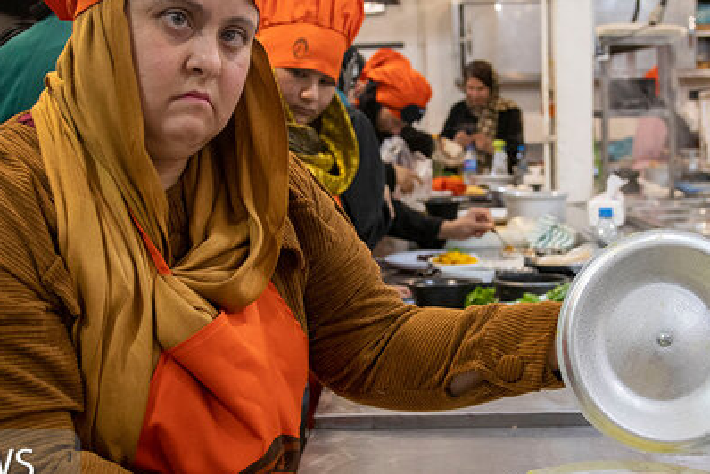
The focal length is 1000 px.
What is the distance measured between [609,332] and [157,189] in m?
0.53

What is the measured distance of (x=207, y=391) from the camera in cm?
115

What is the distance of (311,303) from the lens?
146cm

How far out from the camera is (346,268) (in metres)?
1.46

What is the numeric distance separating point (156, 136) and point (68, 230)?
178 millimetres

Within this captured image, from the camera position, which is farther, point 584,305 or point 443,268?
point 443,268

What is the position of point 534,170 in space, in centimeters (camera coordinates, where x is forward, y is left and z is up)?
(647, -117, 44)

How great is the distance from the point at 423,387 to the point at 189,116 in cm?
52

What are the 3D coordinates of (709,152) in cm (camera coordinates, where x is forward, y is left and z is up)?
(530, -191, 46)

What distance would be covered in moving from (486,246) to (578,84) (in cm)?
85

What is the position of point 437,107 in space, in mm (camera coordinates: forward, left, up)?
(9087, -759, 1180)

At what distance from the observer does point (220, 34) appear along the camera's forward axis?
121cm

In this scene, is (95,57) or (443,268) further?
(443,268)

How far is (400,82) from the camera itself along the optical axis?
526cm

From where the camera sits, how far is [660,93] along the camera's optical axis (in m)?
5.00

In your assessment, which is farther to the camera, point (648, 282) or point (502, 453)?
point (502, 453)

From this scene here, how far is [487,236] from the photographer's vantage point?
11.0ft

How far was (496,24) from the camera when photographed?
8.49m

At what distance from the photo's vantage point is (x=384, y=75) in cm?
528

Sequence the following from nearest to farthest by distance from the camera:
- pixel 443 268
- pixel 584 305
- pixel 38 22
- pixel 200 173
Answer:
pixel 584 305
pixel 200 173
pixel 38 22
pixel 443 268

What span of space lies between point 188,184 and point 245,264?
0.16m

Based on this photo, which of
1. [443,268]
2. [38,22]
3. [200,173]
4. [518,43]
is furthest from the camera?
[518,43]

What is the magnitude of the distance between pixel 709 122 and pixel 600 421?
4.63 m
